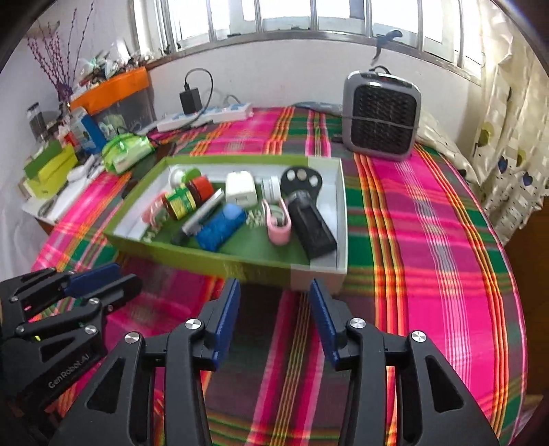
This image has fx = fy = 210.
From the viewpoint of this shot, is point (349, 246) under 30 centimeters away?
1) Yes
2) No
1
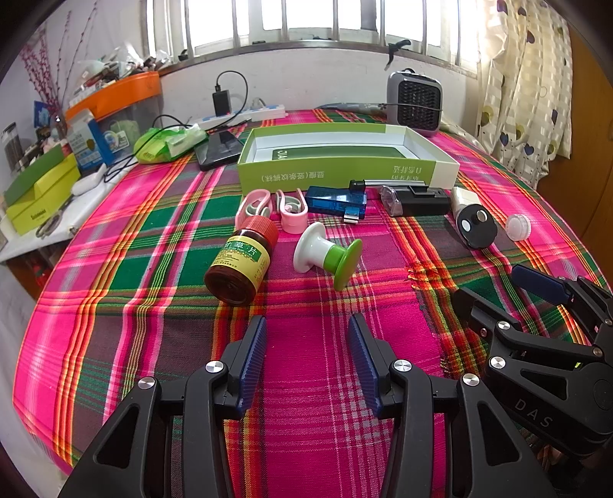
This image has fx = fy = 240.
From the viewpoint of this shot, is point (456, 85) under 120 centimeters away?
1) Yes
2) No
1
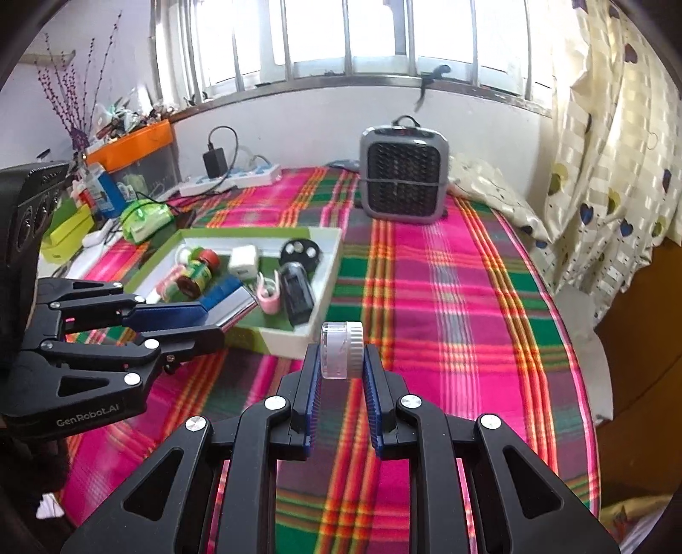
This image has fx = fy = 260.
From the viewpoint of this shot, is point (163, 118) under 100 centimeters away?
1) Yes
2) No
1
